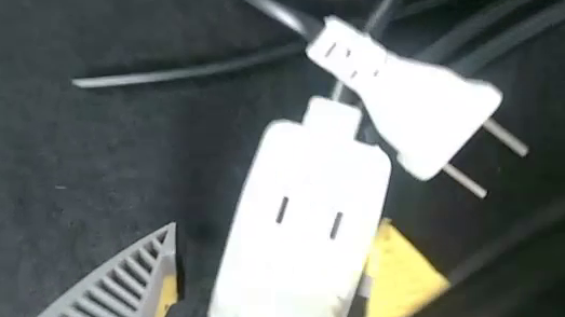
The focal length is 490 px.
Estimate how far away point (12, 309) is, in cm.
13.8
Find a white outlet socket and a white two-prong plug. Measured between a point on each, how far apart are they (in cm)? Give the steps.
White outlet socket: at (305, 233), depth ≈ 10.3 cm
White two-prong plug: at (413, 107), depth ≈ 10.3 cm
Gap across the image ≈ 3.5 cm
Depth gap = 10.3 - 10.3 = 0.0 cm
Straight-line distance = sqrt(gap across the image^2 + depth gap^2) = sqrt(3.5^2 + 0.0^2) = 3.5 cm
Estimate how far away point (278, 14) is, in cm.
11.1
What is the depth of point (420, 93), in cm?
10.2
